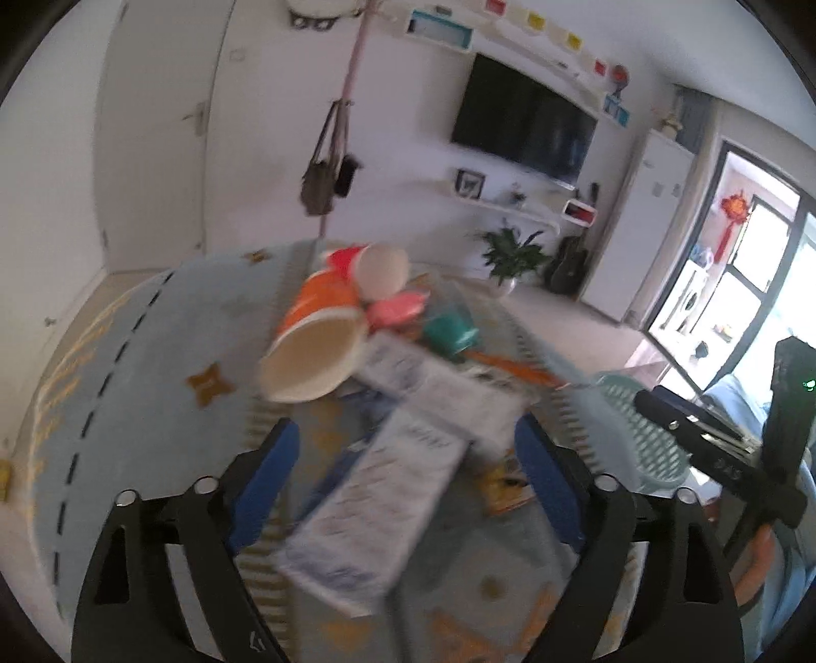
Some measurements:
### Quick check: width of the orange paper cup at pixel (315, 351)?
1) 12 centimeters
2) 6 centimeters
2) 6 centimeters

